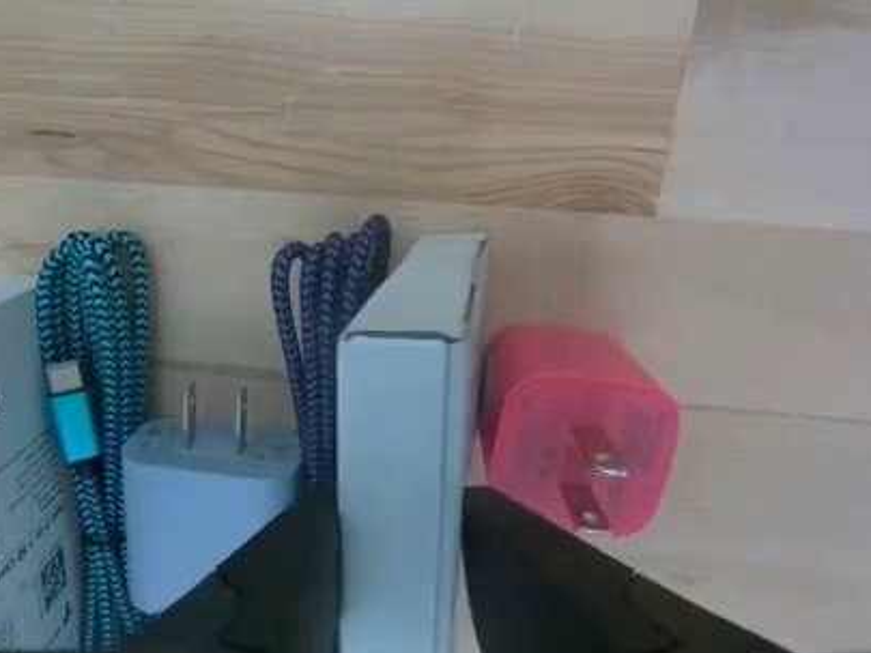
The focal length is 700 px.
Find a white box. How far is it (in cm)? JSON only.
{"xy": [411, 340], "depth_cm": 8.3}
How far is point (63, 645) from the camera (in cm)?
19.0
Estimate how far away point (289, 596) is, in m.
0.068
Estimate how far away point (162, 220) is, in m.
0.167
